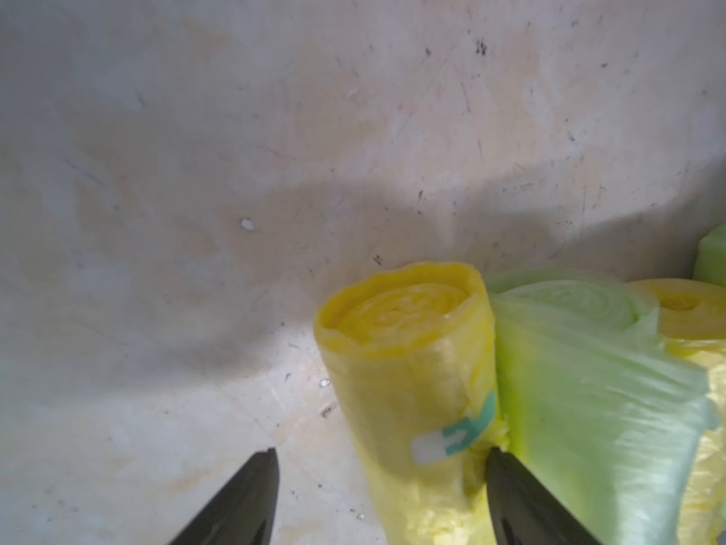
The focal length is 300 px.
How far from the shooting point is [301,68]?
0.090m

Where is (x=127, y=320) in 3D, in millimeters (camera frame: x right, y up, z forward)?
(-77, -15, 102)

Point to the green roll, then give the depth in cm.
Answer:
[587, 378], 7.4 cm

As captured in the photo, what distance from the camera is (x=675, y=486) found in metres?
0.071

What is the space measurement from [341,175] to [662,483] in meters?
0.116

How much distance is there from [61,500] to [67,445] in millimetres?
26

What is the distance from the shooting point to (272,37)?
8.7 cm

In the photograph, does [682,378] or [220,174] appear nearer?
[682,378]

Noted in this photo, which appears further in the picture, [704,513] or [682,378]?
[704,513]

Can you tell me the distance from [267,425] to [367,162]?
10.3 cm

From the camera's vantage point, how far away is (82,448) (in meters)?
0.113

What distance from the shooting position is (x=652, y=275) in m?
0.134

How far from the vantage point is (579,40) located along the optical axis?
0.100m

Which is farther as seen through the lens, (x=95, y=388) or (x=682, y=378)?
(x=95, y=388)

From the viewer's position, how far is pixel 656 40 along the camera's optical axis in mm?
104

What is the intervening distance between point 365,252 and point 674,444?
3.73 inches

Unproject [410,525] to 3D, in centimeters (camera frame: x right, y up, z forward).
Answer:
(1.5, -7.3, 9.0)

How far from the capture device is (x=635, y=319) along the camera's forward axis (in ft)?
0.276
